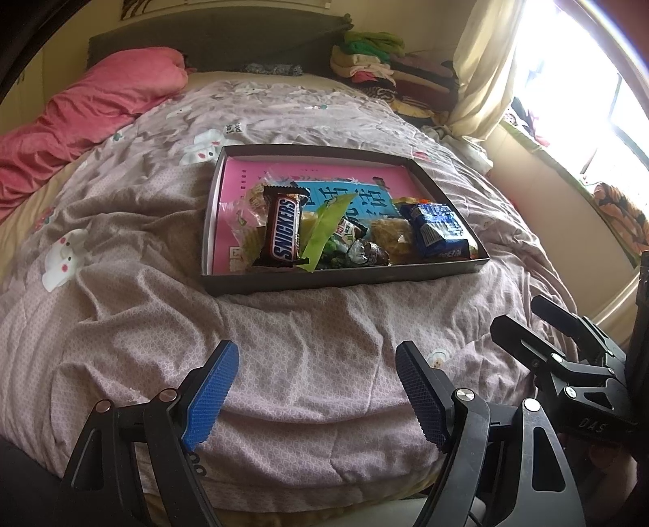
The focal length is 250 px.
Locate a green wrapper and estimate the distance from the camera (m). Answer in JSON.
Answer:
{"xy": [325, 227], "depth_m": 0.194}

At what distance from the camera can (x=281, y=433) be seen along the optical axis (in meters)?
0.136

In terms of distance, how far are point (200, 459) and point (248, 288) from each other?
0.131 meters

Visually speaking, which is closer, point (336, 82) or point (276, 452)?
point (276, 452)

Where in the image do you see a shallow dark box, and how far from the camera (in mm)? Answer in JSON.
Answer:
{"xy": [345, 280], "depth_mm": 206}

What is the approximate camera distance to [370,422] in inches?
5.98

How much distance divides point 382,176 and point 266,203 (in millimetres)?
227

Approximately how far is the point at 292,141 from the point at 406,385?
45.1 centimetres

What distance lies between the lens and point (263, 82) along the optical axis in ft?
2.368

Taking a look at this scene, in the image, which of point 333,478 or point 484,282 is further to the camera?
point 484,282

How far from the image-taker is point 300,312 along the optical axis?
0.650ft

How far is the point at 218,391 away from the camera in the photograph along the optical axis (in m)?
0.087

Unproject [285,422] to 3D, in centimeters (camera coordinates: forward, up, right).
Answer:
(13.5, -8.9, -2.1)

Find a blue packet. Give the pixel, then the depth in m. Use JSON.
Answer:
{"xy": [440, 231], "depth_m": 0.221}

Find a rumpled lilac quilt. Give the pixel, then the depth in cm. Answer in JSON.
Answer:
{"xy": [308, 337], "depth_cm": 18.9}

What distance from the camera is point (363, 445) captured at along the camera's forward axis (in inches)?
5.59

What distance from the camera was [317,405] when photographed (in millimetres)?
148

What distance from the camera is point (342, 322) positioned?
0.197 meters

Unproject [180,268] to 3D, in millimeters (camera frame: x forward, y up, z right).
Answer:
(202, 9, -125)

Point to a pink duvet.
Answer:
(93,110)

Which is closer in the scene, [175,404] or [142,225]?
[175,404]

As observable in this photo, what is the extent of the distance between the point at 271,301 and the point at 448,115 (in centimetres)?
199.7

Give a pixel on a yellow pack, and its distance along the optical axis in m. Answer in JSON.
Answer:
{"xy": [392, 235], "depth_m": 0.234}
